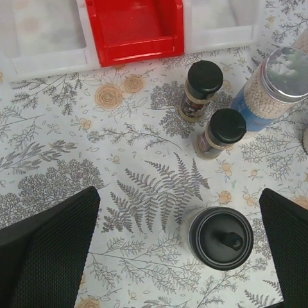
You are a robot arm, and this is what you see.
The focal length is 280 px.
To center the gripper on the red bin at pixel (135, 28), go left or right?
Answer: left
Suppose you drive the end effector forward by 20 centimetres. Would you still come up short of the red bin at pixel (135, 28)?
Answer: yes
